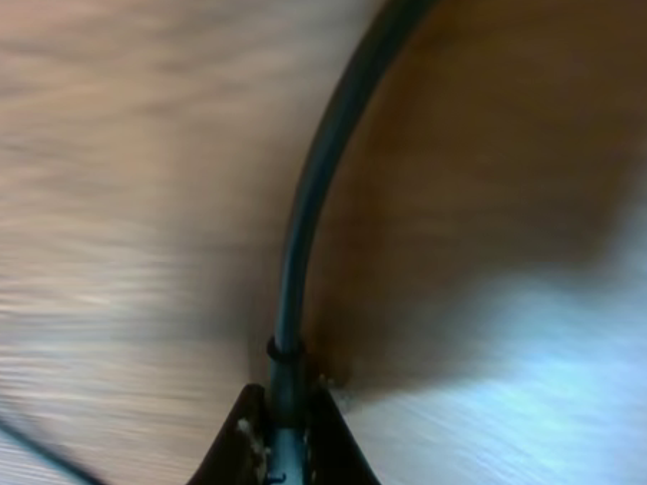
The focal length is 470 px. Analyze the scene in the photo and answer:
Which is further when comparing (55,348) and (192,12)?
(55,348)

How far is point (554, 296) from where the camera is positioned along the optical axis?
68 millimetres

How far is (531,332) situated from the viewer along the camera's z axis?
2.86 inches

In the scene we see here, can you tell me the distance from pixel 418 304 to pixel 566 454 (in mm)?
40

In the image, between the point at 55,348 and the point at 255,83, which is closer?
the point at 255,83

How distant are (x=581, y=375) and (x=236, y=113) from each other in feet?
0.217

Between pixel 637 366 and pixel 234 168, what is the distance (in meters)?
0.067

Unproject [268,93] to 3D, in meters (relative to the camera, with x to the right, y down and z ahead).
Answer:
(-0.008, -0.021, 0.064)

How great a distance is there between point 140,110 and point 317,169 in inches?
1.19

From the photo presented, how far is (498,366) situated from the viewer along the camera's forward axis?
7.8 centimetres

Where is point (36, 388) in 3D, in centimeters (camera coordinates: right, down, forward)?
(-8.4, 4.3, 13.0)

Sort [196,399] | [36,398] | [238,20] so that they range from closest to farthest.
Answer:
1. [238,20]
2. [196,399]
3. [36,398]

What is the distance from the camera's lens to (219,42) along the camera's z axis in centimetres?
6.2

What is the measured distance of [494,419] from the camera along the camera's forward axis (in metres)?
0.084

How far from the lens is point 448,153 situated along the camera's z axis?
62 mm

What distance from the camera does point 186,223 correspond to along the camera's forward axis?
0.081 meters

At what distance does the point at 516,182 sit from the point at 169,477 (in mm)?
127

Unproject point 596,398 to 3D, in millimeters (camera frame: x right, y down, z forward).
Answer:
(43, 25, 76)

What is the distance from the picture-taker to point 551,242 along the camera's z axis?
0.064 metres

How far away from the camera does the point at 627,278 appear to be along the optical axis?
6.4 centimetres

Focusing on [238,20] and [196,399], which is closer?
[238,20]

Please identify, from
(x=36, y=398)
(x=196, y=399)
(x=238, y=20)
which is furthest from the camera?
(x=36, y=398)
